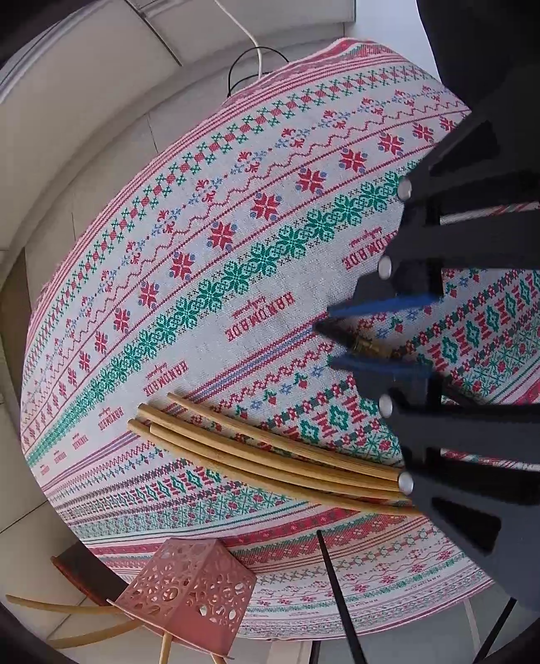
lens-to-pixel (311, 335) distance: 129 millimetres
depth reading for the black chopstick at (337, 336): 124 millimetres
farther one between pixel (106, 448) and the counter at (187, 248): Pixel (106, 448)
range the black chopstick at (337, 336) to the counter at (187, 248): 96 millimetres
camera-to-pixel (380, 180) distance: 113 millimetres
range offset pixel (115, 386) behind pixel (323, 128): 45 millimetres
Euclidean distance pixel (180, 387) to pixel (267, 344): 61 millimetres
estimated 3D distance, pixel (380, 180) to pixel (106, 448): 278 millimetres
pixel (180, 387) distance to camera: 146 millimetres
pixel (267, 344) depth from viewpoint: 134 millimetres
